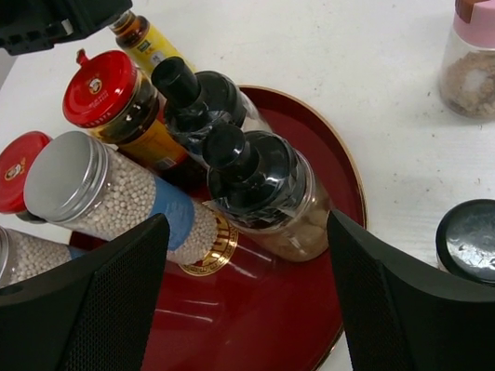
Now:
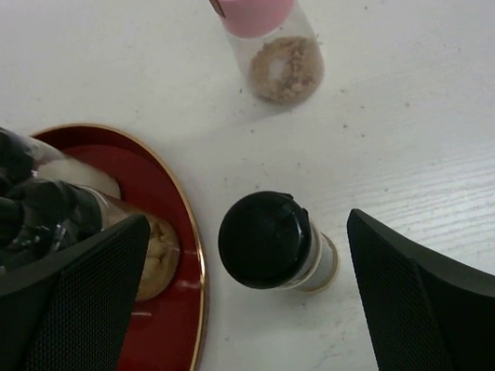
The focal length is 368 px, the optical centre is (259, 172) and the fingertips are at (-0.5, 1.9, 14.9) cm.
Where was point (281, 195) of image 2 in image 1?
out of view
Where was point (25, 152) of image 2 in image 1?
[243, 104]
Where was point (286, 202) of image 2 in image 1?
out of view
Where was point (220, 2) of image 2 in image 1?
[475, 8]
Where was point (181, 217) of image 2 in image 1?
[345, 197]
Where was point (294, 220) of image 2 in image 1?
out of view
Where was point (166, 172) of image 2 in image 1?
[344, 154]
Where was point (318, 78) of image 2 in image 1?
out of view
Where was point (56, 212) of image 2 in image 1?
[280, 166]
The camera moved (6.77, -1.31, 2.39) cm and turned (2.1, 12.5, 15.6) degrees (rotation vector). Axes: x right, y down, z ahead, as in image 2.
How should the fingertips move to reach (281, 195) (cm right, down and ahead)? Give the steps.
Match in image 1: out of view, so can't triangulate
Depth ≈ 15.7 cm
Right of the camera = (x − centre x) × depth / focal length = (281 − 259) × 15.7 / 368 = 0.9 cm
Down from the camera = (y − centre y) × depth / focal length = (195 − 172) × 15.7 / 368 = 1.0 cm
Offset = (right, down, depth) − fingertips = (0.9, 1.0, 15.7) − (-0.5, 1.9, 14.9) = (1.4, -0.9, 0.8) cm
Between the fingers? maybe
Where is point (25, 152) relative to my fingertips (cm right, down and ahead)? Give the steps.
Match in image 1: (243, 104)
Lens distortion: small
Without the rotation = (243, 104) rotated by (-2.1, -12.5, -15.6) degrees = (145, 134)
Parallax in x = 145 − 25 = 120 px
Pixels from centre = 145 − 259 = -114 px
Depth = (focal length × move right − pixels from centre × move ahead) / parallax = (368 × 6.77 − (-114) × 2.39) / 120 = (2491.36 − (-272.46)) / 120 = 2763.82 / 120 = 23.0 cm
Right of the camera ≈ -14.8 cm
Down from the camera ≈ -1.3 cm
Offset = (right, down, depth) − fingertips = (-14.8, -1.3, 23.0) − (-0.5, 1.9, 14.9) = (-14.3, -3.2, 8.1) cm
Between the fingers? no
